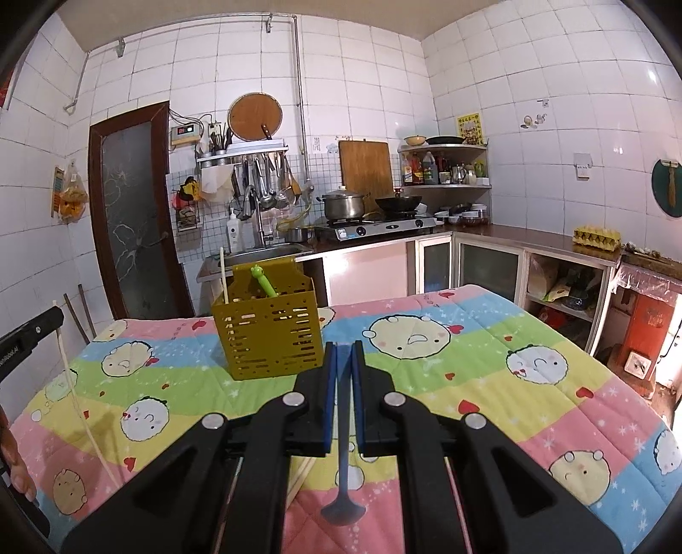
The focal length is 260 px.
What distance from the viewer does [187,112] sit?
124.4 cm

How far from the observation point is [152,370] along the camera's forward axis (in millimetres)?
373

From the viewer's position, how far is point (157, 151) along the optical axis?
1.233 metres

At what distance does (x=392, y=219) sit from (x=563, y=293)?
111.1 centimetres

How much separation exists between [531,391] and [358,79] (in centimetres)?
226.1

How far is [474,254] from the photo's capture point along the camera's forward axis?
1507mm

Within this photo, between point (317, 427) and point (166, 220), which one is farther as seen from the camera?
point (166, 220)

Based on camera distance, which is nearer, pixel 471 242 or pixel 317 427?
pixel 317 427

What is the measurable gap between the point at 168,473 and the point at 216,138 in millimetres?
1768

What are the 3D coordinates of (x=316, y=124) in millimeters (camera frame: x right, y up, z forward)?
(-181, 1114, 1641)

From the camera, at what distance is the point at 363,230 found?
1413 mm

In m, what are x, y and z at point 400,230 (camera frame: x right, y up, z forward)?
(0.347, 0.293, 1.510)

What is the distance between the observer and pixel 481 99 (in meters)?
1.550

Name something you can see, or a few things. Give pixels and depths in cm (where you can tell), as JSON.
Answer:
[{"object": "pale chopstick", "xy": [223, 273], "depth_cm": 40.7}, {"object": "blue spoon", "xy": [342, 490]}, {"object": "green-handled utensil", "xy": [264, 281], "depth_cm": 39.6}]

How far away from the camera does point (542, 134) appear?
3.960ft

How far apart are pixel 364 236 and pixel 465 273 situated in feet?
2.432

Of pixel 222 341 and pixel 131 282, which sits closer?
pixel 222 341

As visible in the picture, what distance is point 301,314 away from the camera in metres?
0.361
